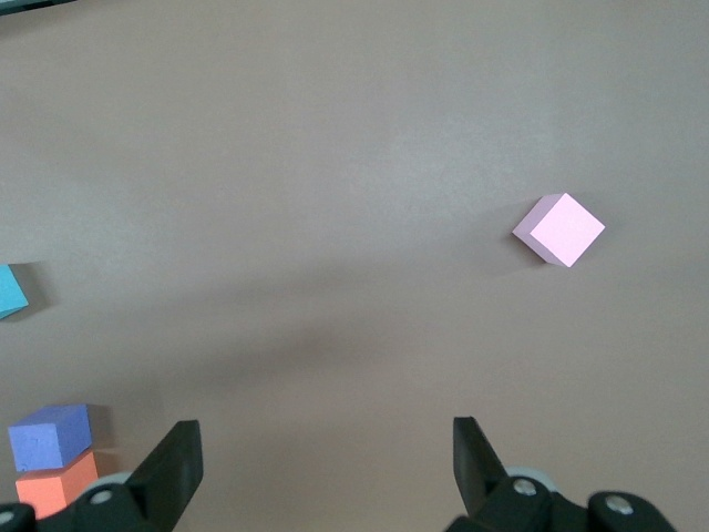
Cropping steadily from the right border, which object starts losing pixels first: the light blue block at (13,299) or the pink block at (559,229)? the pink block
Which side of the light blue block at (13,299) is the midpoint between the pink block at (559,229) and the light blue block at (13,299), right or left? right
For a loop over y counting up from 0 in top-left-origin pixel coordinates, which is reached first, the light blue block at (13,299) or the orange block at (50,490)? the light blue block
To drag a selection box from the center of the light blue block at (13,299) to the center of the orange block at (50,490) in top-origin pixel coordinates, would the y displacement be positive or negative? positive
